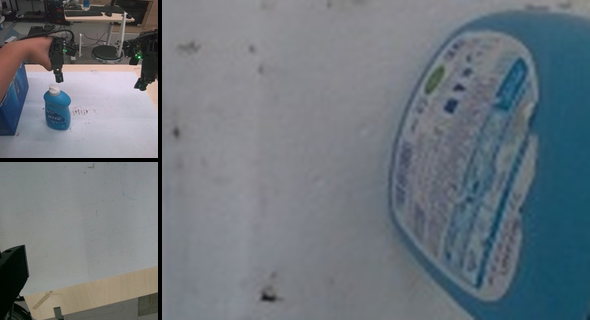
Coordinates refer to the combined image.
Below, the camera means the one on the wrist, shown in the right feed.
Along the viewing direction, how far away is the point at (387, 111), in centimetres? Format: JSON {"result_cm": 27.6}
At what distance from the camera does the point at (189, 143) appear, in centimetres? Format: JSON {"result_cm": 26.3}
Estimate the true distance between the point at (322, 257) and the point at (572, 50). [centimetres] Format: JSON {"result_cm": 13.1}
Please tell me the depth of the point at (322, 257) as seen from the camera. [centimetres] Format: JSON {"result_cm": 28.2}
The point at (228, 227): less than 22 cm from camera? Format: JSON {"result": false}
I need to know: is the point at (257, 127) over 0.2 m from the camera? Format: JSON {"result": true}
